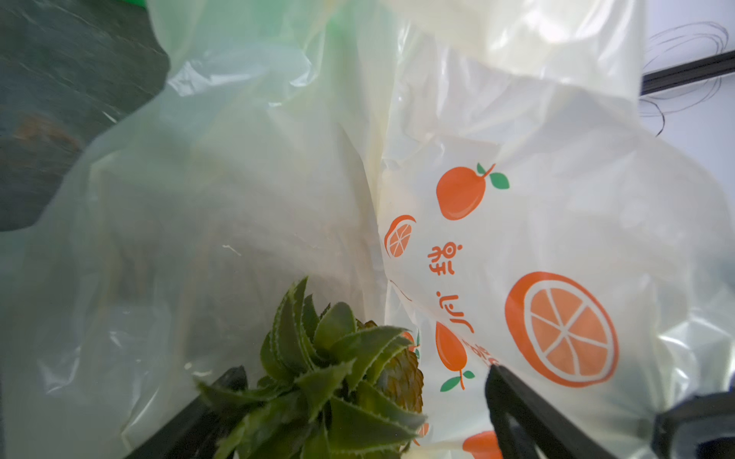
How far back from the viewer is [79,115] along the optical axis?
118 millimetres

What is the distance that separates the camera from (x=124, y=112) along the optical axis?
133mm

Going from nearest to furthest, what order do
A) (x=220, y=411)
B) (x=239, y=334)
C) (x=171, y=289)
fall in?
(x=220, y=411)
(x=171, y=289)
(x=239, y=334)

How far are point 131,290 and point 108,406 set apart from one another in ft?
0.16

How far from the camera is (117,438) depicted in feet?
0.39

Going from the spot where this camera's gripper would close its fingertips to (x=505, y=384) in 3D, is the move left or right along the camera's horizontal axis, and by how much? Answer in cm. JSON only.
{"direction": "right", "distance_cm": 4.4}

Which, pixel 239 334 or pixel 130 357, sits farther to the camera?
pixel 239 334

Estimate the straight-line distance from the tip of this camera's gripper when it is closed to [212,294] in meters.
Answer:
0.12

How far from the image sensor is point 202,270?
15.8 cm

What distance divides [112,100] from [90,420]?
0.14 metres

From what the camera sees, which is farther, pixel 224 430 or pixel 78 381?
pixel 78 381

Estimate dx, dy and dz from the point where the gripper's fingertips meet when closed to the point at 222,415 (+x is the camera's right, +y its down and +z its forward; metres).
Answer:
(-0.042, 0.000, -0.020)

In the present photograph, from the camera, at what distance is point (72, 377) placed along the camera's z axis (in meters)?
0.11

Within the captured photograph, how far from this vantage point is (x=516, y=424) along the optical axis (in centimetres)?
7.8

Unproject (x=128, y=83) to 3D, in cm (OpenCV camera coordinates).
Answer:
(-12.5, -7.4, 13.6)

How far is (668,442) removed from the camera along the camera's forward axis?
10.3cm

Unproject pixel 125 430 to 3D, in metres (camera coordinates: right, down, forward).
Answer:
(-0.114, 0.088, 0.122)

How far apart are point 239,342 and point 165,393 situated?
4.4 centimetres

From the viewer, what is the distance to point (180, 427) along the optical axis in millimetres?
65

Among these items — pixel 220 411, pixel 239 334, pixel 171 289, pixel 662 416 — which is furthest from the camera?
pixel 239 334

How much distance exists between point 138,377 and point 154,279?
0.147ft

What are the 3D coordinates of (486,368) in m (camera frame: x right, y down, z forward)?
(0.090, 0.095, 0.190)

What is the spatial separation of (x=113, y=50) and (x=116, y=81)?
1.5 cm

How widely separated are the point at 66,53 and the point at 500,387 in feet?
0.72

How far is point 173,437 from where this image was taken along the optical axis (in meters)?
0.06

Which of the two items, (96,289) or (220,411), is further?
(96,289)

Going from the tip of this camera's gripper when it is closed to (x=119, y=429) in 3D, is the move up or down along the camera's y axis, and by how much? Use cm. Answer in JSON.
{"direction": "down", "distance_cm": 3.6}
